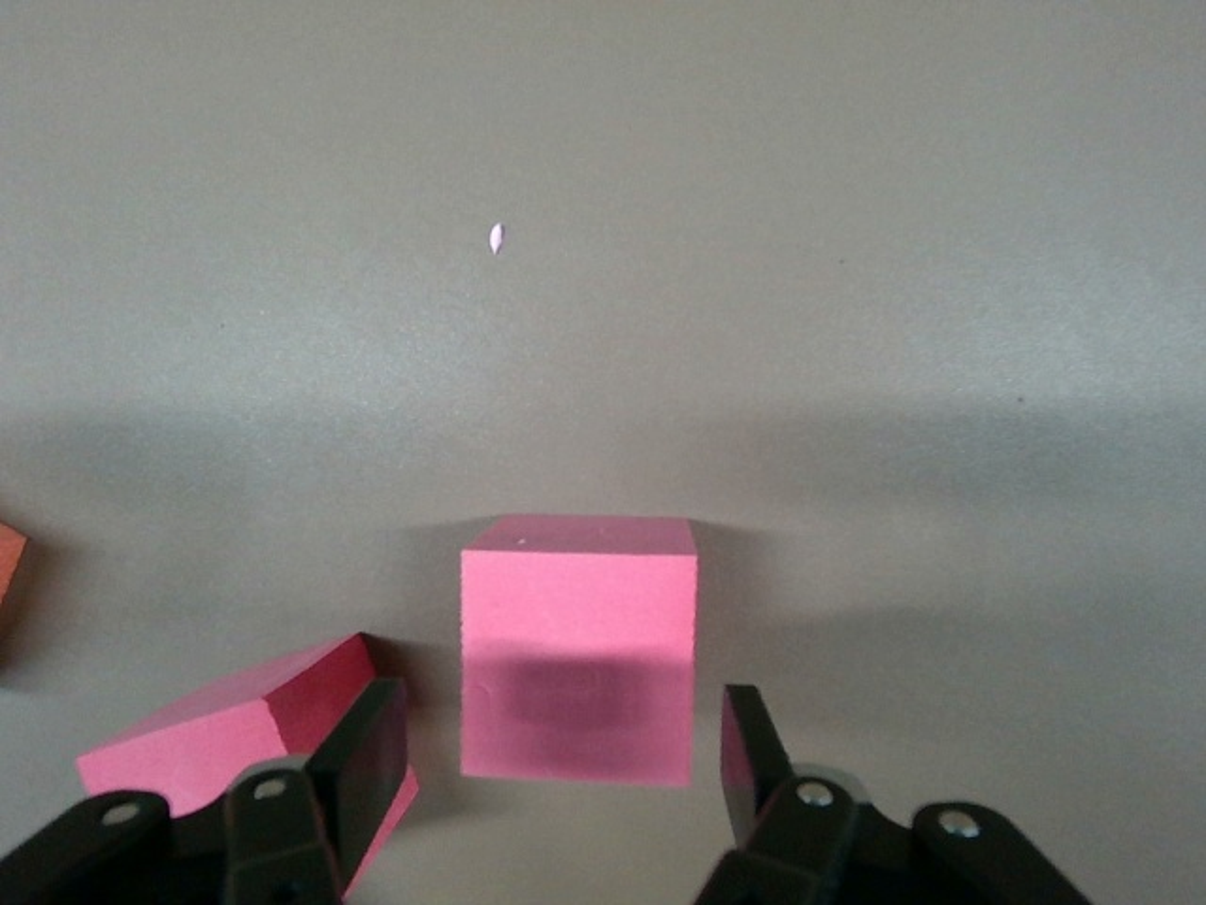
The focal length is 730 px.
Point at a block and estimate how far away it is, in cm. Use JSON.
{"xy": [575, 602], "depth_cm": 18.5}
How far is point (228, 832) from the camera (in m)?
0.101
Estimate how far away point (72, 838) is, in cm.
9.7
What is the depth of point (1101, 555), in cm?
23.0
